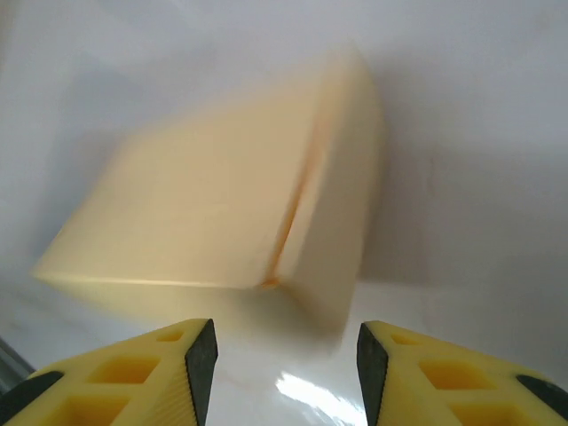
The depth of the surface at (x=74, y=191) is 32 cm.
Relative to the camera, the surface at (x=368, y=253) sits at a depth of 16 cm.
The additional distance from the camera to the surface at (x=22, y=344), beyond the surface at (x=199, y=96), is 9 cm.
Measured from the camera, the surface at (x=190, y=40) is 26 cm away.
